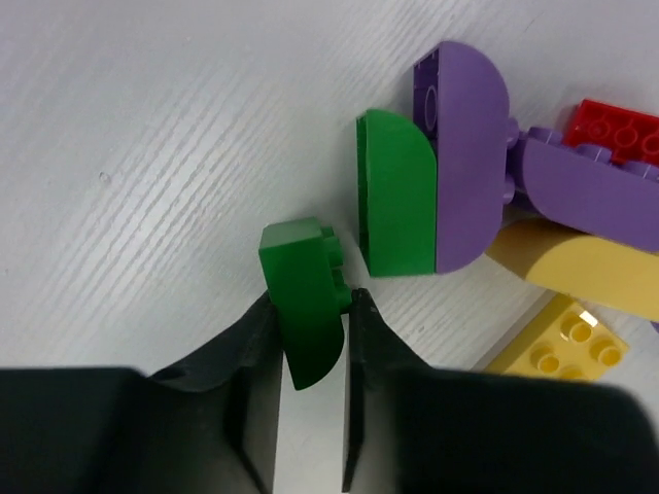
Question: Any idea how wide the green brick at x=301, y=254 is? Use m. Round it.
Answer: 0.02 meters

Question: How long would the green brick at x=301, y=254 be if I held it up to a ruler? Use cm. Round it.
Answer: 5 centimeters

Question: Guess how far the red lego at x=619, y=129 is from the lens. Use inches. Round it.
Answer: 5 inches

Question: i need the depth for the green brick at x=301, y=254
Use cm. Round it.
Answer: 12 centimeters

